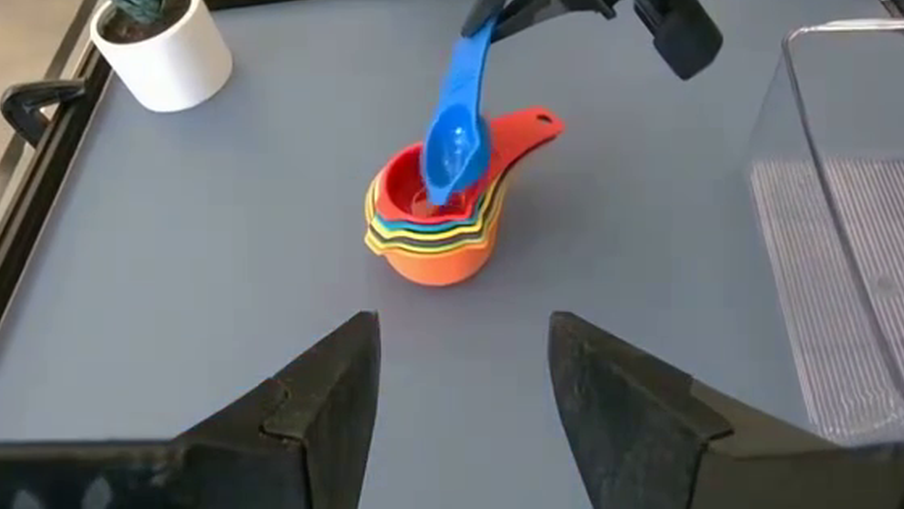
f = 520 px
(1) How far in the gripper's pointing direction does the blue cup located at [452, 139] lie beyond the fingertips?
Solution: About 20.7 centimetres along the axis.
